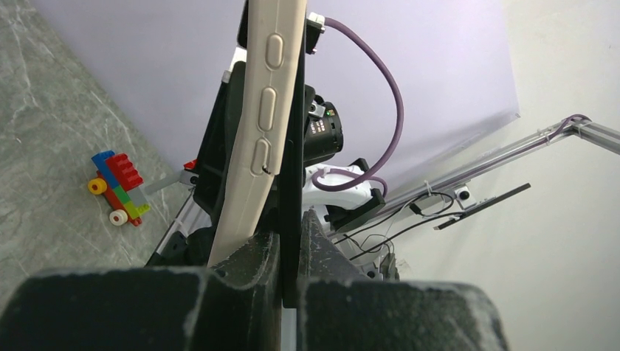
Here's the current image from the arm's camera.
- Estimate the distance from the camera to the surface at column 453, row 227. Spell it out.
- Forty-five inches.
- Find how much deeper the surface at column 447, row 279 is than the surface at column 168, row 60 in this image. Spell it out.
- Twenty-two inches.
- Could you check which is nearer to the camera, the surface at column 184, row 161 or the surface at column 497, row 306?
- The surface at column 184, row 161.
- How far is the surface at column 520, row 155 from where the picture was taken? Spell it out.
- Thirty-one inches.
